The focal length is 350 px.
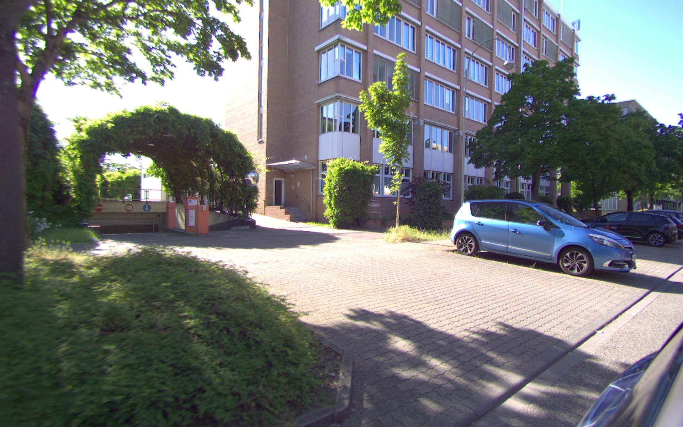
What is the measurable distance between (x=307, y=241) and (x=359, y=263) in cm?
368

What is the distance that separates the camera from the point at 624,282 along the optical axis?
7321 millimetres

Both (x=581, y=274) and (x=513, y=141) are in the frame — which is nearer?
(x=581, y=274)

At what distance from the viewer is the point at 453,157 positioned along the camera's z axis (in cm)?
2965

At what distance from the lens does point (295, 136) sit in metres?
24.9

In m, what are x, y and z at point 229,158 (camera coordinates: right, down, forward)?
(-5.50, -2.53, 18.18)

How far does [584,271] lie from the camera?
7.89 metres

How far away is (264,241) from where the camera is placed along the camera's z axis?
35.1 ft

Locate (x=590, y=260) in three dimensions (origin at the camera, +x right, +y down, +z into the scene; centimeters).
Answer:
(555, 107, 773)

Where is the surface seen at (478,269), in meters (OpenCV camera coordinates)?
(3.05, 1.25, 7.63)

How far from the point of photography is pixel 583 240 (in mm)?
7872

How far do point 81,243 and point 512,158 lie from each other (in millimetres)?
19160

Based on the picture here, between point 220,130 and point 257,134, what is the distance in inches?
358

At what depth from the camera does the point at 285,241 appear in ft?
35.7

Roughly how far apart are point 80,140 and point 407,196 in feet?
63.9

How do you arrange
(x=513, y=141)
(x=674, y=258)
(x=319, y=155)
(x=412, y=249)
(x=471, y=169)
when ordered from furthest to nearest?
(x=471, y=169) → (x=319, y=155) → (x=513, y=141) → (x=674, y=258) → (x=412, y=249)

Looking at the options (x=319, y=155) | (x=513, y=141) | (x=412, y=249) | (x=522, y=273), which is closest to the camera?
(x=522, y=273)

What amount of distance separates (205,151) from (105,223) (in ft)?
50.7

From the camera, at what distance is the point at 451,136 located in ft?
99.1

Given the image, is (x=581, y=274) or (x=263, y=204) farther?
(x=263, y=204)

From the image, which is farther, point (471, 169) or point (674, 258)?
point (471, 169)

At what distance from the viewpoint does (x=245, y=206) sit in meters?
18.4

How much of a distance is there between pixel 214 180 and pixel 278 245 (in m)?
13.6
